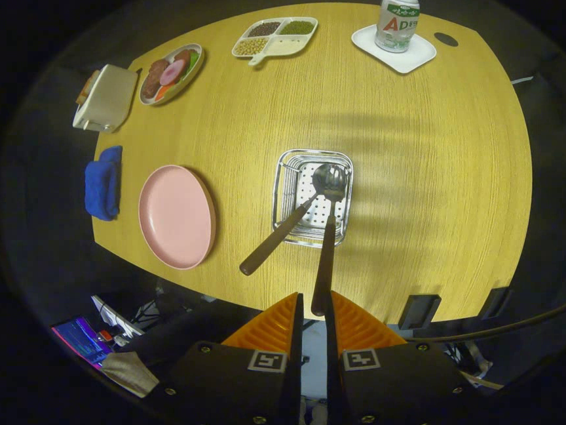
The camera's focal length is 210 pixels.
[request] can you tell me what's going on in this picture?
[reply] a robot gripper is facing a wooden-looking table set with a wire basket holding two dark-handled utensils, plus some dishes, a toaster and a blue cloth.
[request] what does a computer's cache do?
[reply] it keeps frequently used data close at hand so it can be fetched faster.
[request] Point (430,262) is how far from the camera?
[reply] 24.6 cm
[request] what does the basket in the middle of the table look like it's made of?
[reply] shiny metal wire
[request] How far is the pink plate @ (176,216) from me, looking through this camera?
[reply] 37.0 cm
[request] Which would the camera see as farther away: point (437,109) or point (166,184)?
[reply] point (166,184)
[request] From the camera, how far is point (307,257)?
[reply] 30.4 cm
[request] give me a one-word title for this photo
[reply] tabletop
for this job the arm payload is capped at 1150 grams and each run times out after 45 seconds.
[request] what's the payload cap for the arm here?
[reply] the arm payload is capped at 1150 grams.
